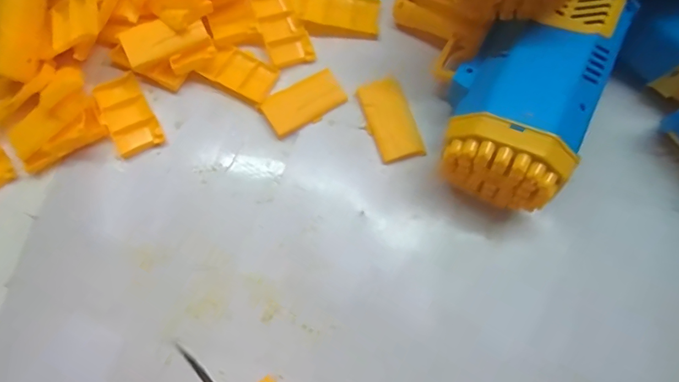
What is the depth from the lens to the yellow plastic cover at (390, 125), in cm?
33.2
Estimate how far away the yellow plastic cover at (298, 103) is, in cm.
34.1
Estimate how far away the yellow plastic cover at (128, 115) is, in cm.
34.1
